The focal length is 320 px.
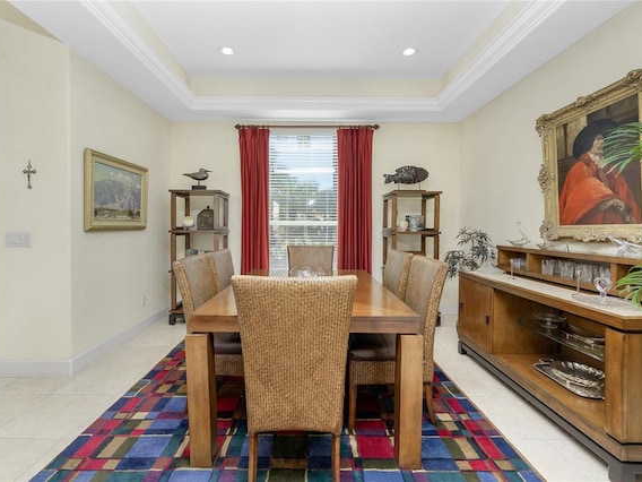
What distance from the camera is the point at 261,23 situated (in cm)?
274

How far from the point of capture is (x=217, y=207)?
3.89m

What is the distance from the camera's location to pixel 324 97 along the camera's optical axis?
3721 millimetres

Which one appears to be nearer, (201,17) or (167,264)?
(201,17)

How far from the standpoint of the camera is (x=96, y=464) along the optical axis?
5.06ft

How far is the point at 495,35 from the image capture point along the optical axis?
2681 millimetres

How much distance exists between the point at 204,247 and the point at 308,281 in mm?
3383

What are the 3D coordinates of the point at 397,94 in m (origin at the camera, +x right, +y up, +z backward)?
(0.91, 1.74, -3.83)

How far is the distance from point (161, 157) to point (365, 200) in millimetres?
2669

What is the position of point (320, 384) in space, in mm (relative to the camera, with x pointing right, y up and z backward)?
(-4, -591, -1321)

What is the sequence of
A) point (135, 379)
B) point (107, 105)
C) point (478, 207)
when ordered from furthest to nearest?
1. point (478, 207)
2. point (107, 105)
3. point (135, 379)

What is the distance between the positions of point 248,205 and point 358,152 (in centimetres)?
161

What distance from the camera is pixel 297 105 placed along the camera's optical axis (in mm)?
3758

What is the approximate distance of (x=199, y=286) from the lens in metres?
1.95

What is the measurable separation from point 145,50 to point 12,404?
279 cm

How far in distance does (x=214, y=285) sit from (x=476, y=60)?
303cm

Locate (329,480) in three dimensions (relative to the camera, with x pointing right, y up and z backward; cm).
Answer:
(4, -111, -148)

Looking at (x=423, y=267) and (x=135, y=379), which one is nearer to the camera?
(x=423, y=267)

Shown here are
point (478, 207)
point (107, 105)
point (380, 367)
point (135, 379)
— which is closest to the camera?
point (380, 367)

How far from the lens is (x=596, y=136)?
2.26 meters

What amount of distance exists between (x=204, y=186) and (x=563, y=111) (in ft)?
12.3

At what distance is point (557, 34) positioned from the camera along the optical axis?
2362 mm

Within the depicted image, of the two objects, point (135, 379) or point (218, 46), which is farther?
point (218, 46)
